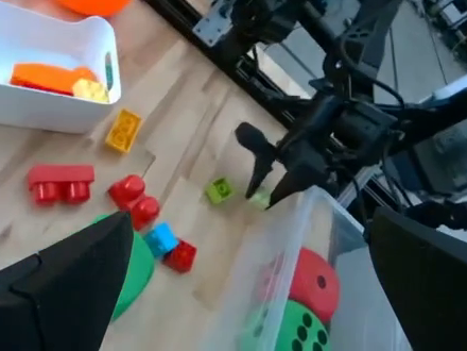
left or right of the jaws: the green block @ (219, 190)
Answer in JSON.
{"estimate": "left"}
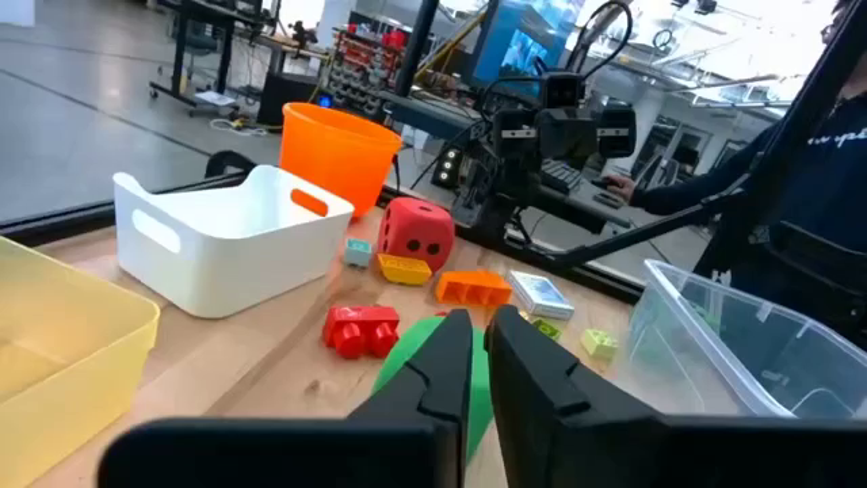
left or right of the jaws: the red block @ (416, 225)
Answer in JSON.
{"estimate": "left"}
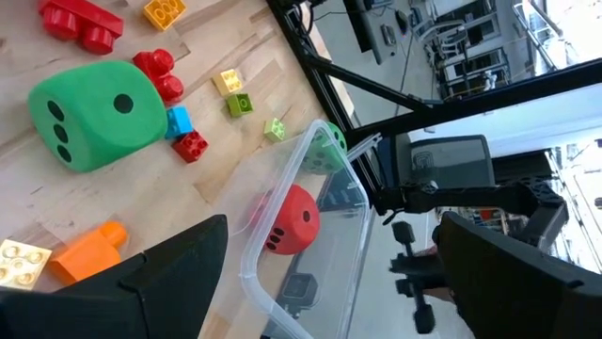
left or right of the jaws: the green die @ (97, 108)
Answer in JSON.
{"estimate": "left"}
